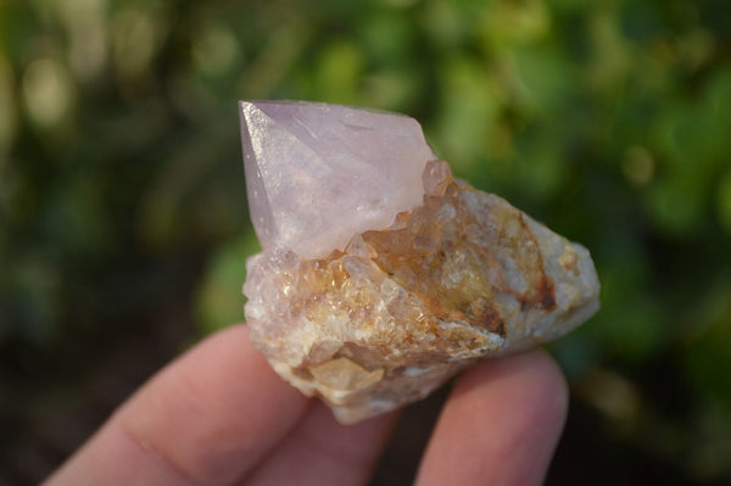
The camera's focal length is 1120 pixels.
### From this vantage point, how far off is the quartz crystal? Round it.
16cm

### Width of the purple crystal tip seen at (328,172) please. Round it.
3cm

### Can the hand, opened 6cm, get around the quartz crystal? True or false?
true

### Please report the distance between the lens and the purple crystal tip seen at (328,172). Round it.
16cm

